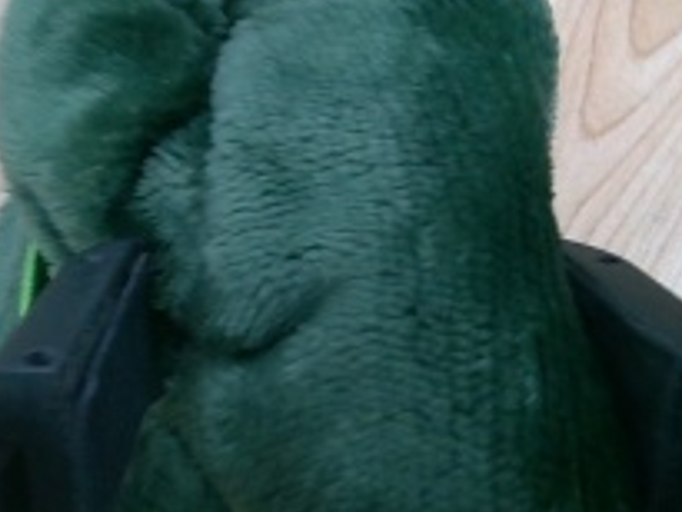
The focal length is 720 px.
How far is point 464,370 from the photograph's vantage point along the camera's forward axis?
7.1 centimetres

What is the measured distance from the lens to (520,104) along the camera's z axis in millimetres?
76

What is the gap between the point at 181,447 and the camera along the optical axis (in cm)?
8.6

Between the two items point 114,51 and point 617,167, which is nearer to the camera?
point 114,51

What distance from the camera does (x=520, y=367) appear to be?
72 mm

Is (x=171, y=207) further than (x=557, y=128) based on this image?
No

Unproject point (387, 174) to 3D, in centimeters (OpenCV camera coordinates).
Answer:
(0.4, -0.8, 7.3)

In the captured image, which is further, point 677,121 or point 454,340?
point 677,121

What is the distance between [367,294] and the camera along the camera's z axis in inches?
2.83

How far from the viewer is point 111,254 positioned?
85mm

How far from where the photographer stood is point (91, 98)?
0.274ft

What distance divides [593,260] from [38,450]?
69mm

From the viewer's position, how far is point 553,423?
7.2cm

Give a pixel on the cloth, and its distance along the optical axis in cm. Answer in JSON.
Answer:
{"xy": [307, 181], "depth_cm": 7.4}

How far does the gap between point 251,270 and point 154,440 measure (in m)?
0.029

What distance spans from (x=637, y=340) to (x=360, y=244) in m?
0.031

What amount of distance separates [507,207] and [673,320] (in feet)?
0.074

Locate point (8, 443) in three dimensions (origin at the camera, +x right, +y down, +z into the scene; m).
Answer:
(-0.032, 0.018, 0.066)
